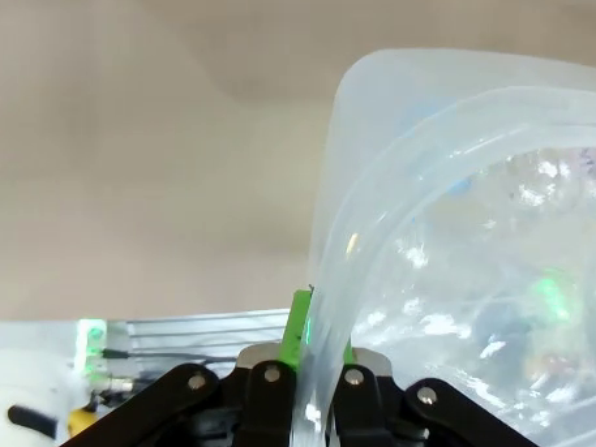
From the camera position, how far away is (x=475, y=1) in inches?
10.80

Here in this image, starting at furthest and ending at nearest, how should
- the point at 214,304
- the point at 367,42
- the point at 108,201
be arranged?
the point at 214,304 > the point at 108,201 > the point at 367,42

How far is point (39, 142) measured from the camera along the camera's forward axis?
0.913 ft

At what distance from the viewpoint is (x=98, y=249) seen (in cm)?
34.1

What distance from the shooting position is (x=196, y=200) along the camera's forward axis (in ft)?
1.088

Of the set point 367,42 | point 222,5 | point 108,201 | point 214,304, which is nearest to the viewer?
point 222,5

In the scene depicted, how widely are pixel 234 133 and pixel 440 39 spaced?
5.95 inches

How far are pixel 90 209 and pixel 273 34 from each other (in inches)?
6.96

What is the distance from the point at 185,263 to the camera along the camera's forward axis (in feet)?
1.200

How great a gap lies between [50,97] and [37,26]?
4.7 centimetres

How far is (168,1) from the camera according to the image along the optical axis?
24.3 cm

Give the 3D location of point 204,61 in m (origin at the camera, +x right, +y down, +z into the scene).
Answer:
(-0.057, -0.097, 0.270)

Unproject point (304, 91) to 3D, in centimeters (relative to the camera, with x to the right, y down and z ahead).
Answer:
(0.4, -8.4, 29.6)

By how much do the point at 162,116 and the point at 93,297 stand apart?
178mm

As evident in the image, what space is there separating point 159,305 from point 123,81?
20.0cm

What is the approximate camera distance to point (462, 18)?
280 millimetres

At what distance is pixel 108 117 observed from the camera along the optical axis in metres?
0.279

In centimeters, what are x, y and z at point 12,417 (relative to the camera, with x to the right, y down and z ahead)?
(-28.9, 20.1, 39.2)

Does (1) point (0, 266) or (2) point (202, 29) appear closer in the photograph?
(2) point (202, 29)

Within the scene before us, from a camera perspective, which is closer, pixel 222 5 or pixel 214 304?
pixel 222 5

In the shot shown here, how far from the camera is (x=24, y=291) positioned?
35.2cm
